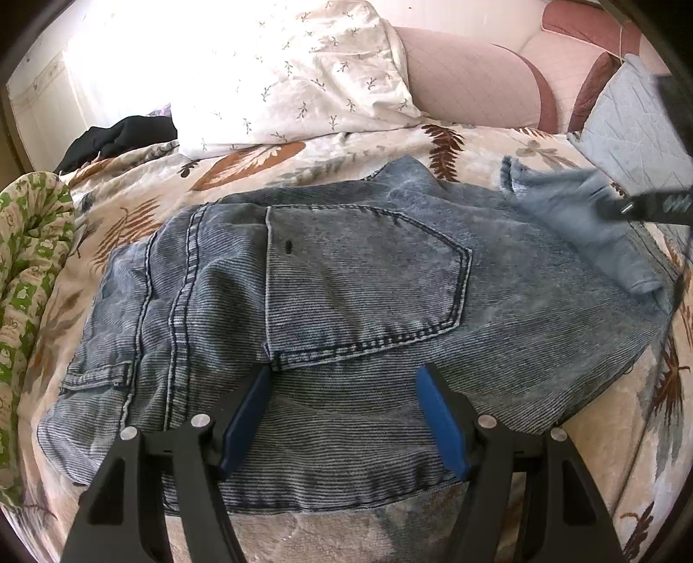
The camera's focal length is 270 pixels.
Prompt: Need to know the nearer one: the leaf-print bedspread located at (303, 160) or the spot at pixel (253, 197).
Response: The spot at pixel (253, 197).

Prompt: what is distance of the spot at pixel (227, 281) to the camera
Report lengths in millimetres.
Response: 123 mm.

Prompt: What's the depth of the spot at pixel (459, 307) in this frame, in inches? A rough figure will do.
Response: 5 in.

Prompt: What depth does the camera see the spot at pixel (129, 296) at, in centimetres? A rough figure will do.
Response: 13 cm.

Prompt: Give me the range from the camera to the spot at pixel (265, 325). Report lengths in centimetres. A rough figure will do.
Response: 12 cm.

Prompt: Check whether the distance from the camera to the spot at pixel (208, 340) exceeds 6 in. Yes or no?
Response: No.

